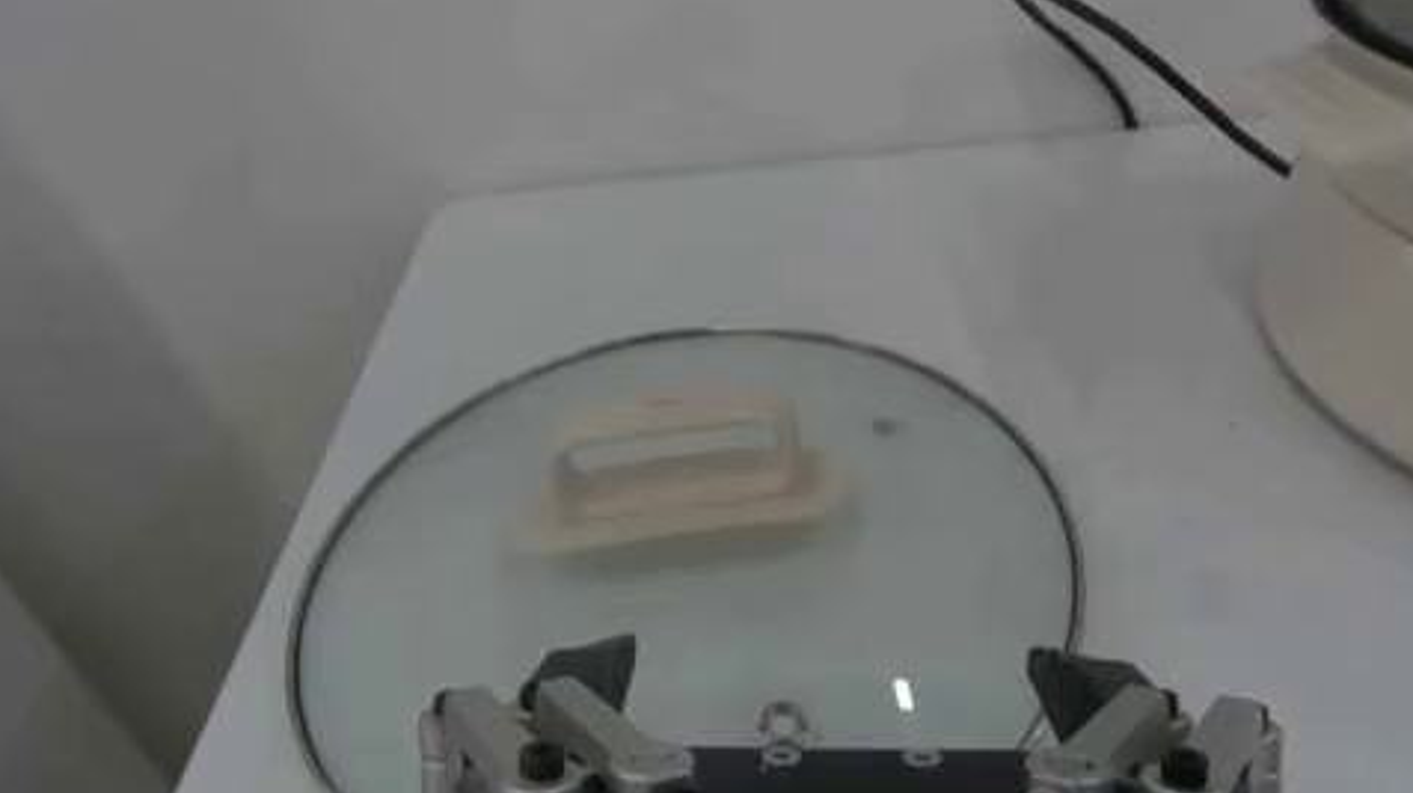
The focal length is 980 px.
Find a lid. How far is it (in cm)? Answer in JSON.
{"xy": [749, 494], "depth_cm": 33.5}
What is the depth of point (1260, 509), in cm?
36.5
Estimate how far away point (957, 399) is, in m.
0.419
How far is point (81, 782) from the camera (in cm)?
63.8
